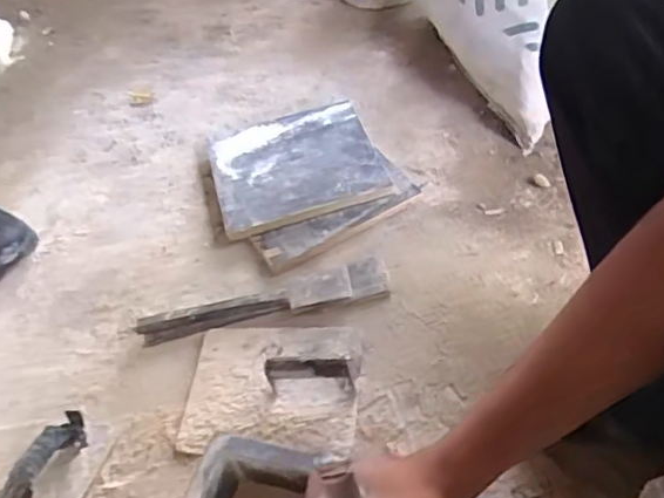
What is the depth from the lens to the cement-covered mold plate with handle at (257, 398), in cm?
81.0
